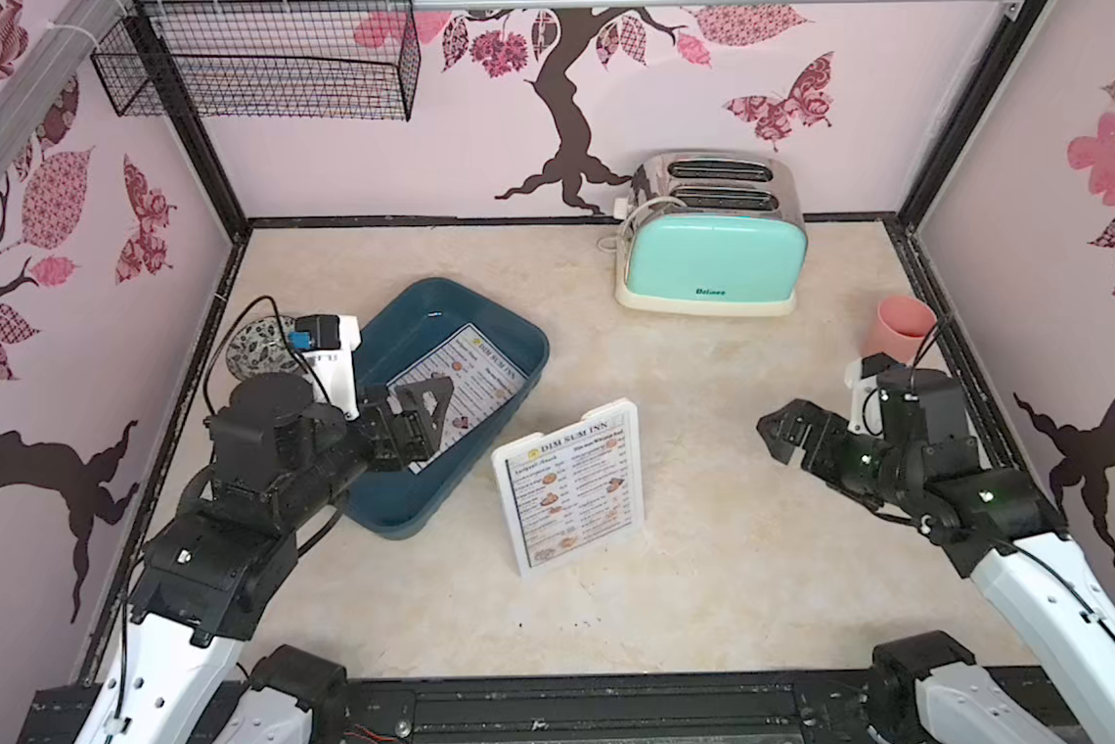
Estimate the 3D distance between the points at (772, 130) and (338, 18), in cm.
69.4
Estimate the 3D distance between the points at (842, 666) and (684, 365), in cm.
42.1
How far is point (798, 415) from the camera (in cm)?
71.2
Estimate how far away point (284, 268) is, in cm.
117.4
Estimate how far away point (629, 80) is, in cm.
108.8
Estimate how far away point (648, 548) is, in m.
0.877
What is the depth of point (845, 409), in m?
0.711
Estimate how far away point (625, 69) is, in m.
1.066
